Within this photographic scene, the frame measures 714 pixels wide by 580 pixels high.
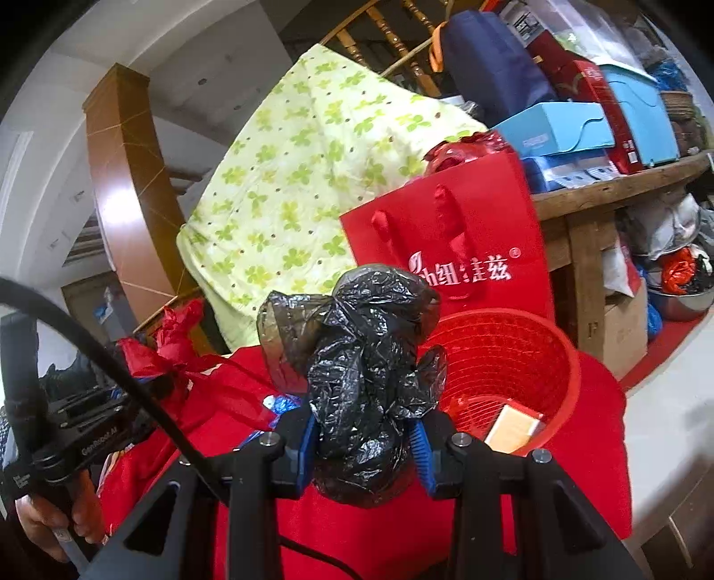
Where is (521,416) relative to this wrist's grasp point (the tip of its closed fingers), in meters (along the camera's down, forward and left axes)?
(0.072, 0.110, -0.167)

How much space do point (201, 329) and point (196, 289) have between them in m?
0.225

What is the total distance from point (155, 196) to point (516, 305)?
1.707m

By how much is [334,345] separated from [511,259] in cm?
32.3

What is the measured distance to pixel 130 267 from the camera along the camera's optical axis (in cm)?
107.3

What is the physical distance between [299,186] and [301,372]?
1223 millimetres

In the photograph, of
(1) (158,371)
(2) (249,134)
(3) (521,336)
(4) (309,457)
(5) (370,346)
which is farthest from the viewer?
(2) (249,134)

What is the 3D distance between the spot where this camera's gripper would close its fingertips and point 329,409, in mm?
39

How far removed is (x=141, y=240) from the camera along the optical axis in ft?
3.378

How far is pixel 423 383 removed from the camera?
0.329ft

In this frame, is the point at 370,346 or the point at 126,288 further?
the point at 126,288

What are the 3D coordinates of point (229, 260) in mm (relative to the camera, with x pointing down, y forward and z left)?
(-263, 1224, 651)

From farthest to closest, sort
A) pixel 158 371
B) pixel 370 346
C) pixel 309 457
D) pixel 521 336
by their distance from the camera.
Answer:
pixel 521 336
pixel 158 371
pixel 370 346
pixel 309 457

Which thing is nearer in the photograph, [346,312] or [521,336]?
[346,312]

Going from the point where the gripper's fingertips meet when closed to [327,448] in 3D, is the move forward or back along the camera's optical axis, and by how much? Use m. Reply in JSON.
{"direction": "back", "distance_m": 0.040}

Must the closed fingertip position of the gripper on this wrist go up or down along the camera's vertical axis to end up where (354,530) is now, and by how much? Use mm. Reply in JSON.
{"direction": "down", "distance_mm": 236}

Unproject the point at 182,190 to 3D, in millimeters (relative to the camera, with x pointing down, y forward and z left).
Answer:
(-1973, 3366, 2869)

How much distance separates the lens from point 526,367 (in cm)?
31.0

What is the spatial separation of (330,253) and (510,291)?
951 millimetres

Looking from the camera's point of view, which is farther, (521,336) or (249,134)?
(249,134)

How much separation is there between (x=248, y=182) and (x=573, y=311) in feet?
4.568

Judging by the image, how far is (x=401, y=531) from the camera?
0.796 feet

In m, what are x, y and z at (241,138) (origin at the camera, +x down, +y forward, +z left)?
(-0.910, 1.106, 0.624)

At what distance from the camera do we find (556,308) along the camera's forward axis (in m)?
0.546

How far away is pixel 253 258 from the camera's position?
48.05 inches

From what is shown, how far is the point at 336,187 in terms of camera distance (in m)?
1.131

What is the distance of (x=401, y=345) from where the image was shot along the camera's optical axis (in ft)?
0.339
